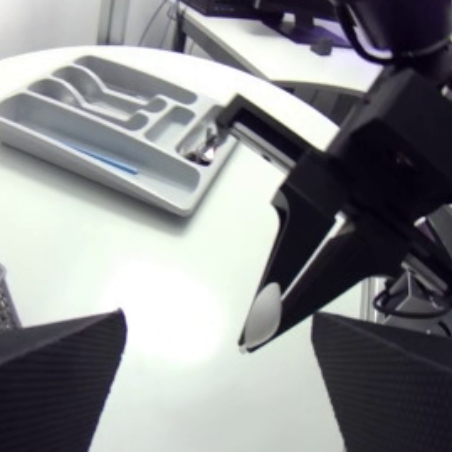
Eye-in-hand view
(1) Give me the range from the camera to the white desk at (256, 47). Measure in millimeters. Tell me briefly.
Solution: Close to 1061 millimeters.
